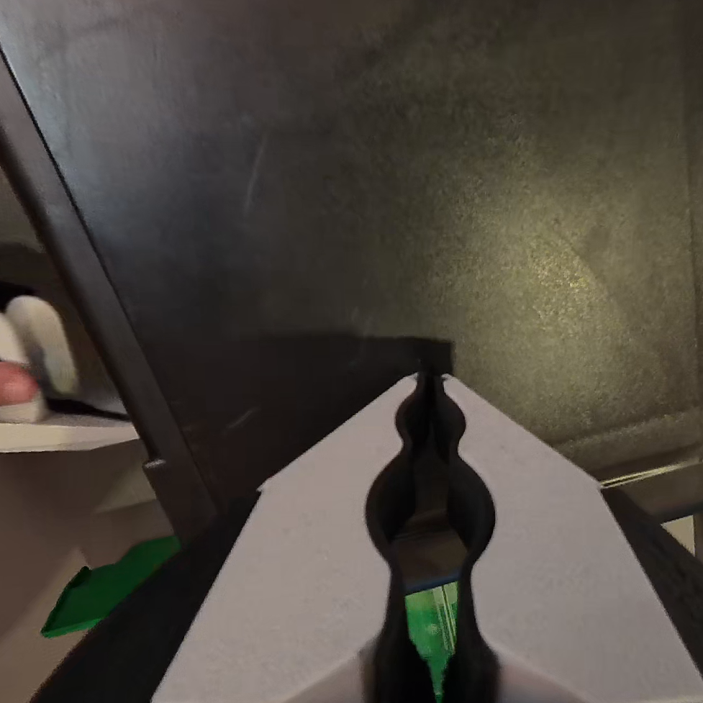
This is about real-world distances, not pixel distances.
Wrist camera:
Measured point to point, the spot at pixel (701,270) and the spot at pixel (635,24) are 0.059 metres apart.
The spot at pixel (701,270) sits 0.145 metres from the camera.
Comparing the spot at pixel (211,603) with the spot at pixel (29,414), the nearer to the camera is the spot at pixel (211,603).
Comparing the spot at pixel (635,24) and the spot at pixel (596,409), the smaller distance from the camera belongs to the spot at pixel (635,24).
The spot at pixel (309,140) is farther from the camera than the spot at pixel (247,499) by 0.047 metres.
